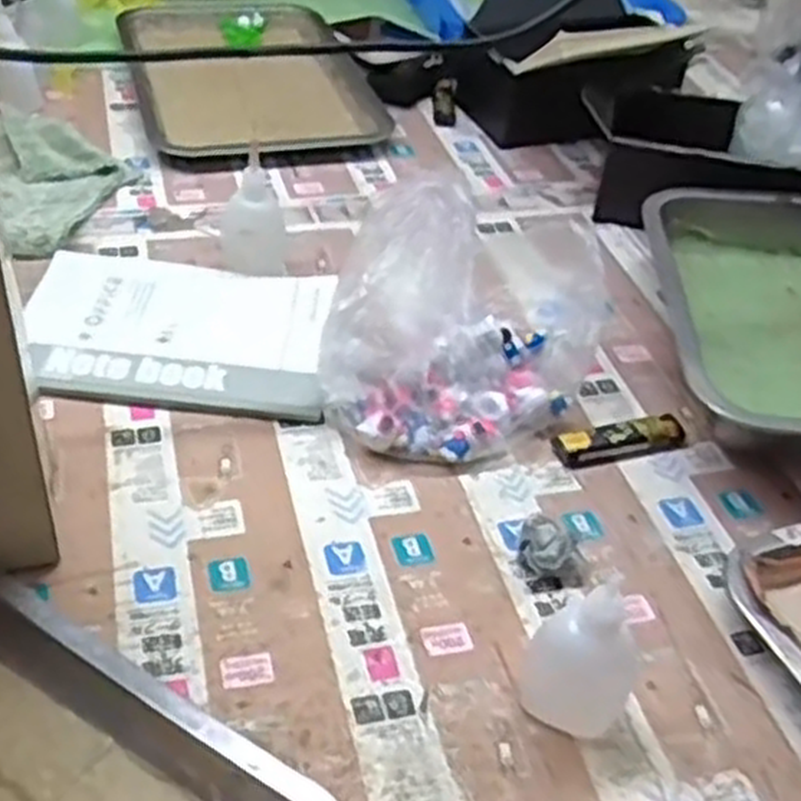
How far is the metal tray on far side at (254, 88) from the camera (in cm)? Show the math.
Endpoints: (116, 22), (393, 131)
Actual span ~ 27.7 cm
Apparent span = sqrt((393 - 116)**2 + (131 - 22)**2) = 298 px
Focal length ~ 940 px
Distance = focal length * actual span / apparent span = 940 * 27.7 / 298 = 87.4 cm
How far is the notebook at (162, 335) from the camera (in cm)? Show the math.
Endpoints: (24, 322), (319, 349)
Actual span ~ 19.0 cm
Apparent span = sqrt((319 - 24)**2 + (349 - 322)**2) = 296 px
Distance = focal length * actual span / apparent span = 940 * 19.0 / 296 = 60.3 cm
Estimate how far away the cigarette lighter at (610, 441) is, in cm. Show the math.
Endpoints: (554, 454), (684, 429)
Actual span ~ 7.7 cm
Apparent span = sqrt((684 - 554)**2 + (454 - 429)**2) = 132 px
Distance = focal length * actual span / apparent span = 940 * 7.7 / 132 = 54.8 cm
